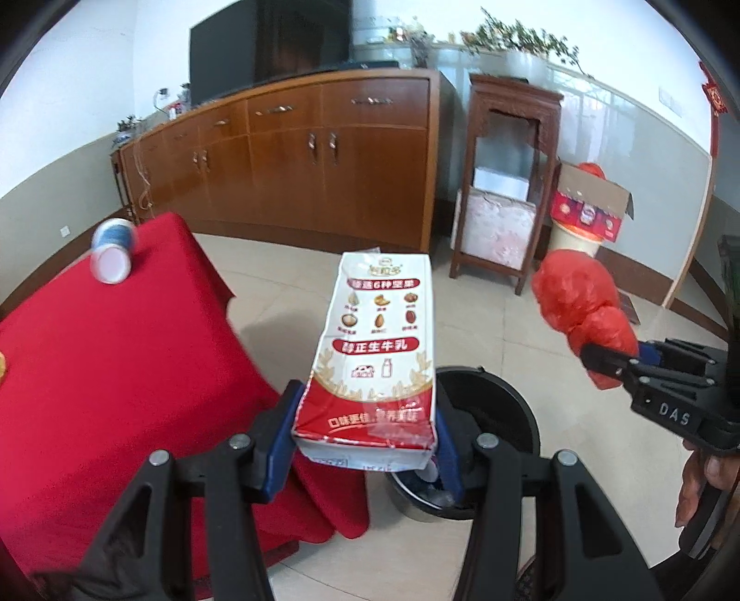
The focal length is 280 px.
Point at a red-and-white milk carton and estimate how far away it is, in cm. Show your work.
Position in the image: (377, 351)
Edge pixels: (314, 360), (434, 363)
Apparent size = √((434 - 314)² + (363 - 360)²) = 120 px
Actual size ≈ 4.8 cm
Depth = focal length × actual size / apparent size = 280 × 4.8 / 120 = 11.2 cm
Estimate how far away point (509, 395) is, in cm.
39.6
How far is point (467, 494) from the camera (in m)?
0.060
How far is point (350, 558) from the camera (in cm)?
38.4
